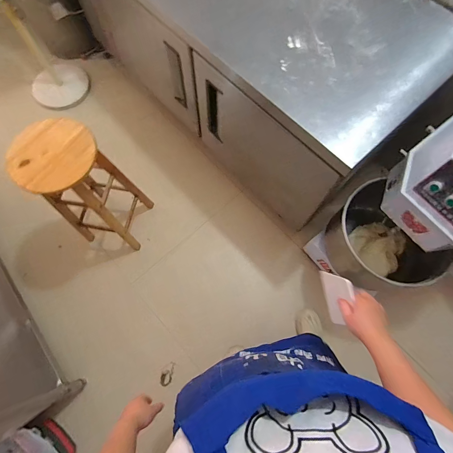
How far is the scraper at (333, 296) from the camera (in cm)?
68.9
